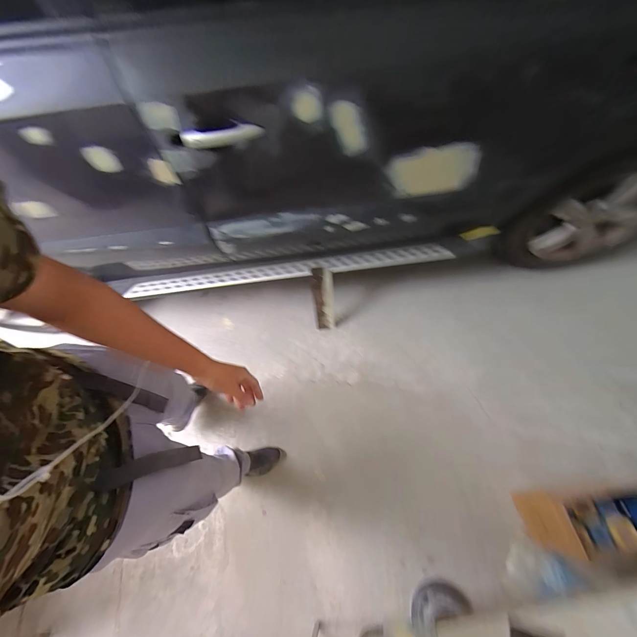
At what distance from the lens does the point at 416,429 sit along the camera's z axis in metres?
1.166

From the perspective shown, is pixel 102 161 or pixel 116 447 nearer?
pixel 116 447

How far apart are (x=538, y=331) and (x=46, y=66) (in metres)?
1.969

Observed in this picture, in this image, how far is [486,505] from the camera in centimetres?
98.8

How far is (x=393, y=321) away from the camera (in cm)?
142.8

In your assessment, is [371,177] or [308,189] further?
[308,189]

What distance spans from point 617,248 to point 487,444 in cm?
112.6

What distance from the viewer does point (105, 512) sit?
42.1 cm

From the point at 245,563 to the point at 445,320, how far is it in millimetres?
1319

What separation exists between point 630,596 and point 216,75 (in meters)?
1.200

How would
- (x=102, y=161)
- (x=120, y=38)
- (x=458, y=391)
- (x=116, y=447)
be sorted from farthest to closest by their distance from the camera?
(x=458, y=391)
(x=102, y=161)
(x=120, y=38)
(x=116, y=447)

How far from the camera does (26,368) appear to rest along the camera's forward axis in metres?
0.277

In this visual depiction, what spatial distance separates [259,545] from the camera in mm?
1060

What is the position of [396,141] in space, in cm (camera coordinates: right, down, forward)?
(30.3, -68.7, 108.9)

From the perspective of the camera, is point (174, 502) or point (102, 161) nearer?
point (174, 502)

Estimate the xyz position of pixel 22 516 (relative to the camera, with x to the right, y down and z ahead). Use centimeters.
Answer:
(-24.0, 16.0, 22.7)

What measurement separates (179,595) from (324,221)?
1443 mm

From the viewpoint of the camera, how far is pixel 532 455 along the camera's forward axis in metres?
1.013

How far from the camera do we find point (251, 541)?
106.7 cm

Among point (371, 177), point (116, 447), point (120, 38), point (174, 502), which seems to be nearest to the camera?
point (116, 447)

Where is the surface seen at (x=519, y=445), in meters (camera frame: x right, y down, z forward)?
(0.737, 0.468, 1.030)

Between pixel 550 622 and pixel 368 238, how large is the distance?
3.511ft

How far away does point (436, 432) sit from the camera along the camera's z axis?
1139 mm
